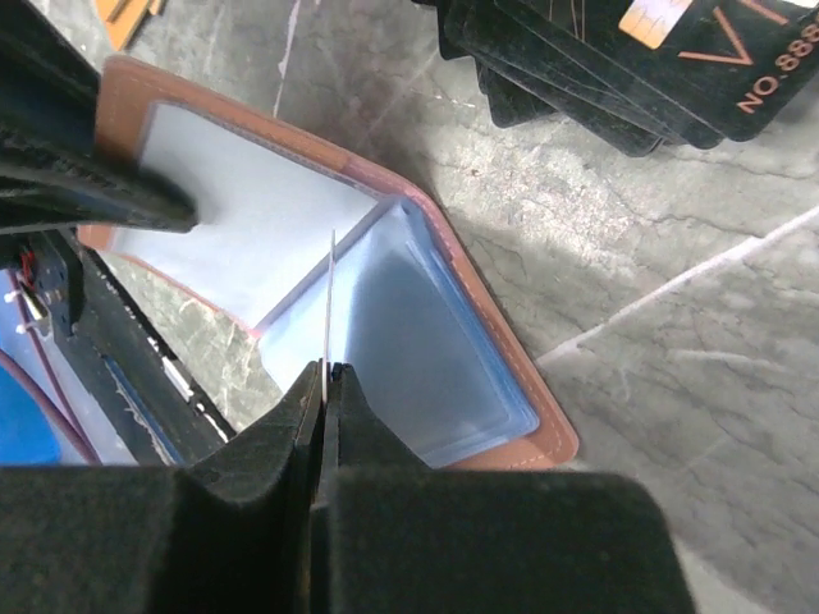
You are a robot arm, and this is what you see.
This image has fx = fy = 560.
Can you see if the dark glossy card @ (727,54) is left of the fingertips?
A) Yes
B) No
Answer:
B) No
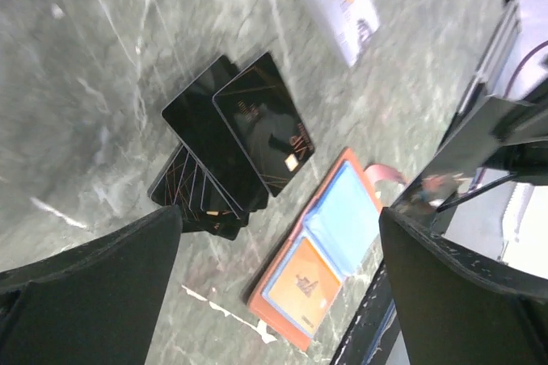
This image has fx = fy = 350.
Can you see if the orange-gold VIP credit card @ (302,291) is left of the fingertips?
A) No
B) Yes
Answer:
A) No
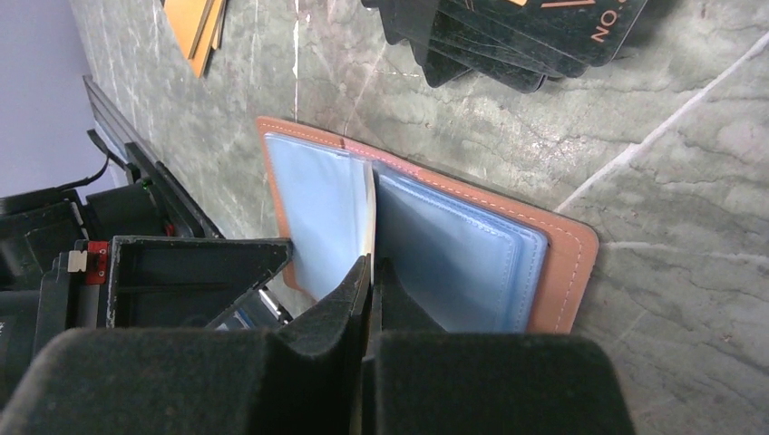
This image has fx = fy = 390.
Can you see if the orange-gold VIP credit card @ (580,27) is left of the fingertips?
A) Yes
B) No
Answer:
B) No
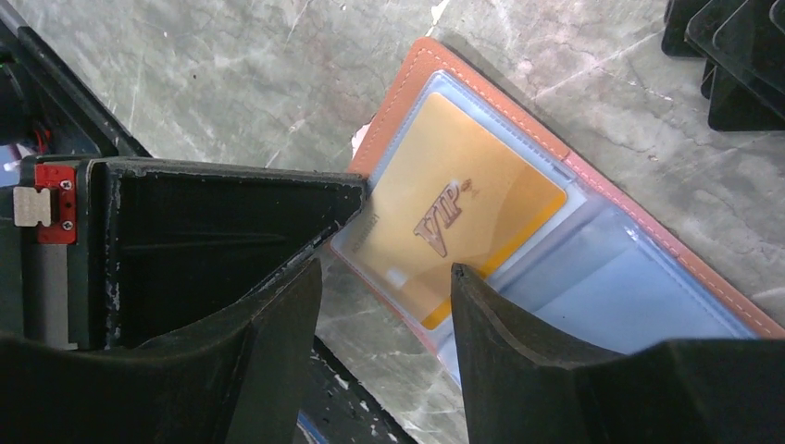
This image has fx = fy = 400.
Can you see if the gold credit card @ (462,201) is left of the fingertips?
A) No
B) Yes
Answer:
A) No
